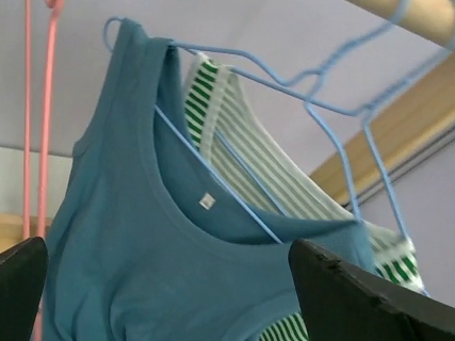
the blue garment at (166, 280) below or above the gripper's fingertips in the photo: below
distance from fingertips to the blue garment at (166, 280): 336 millimeters
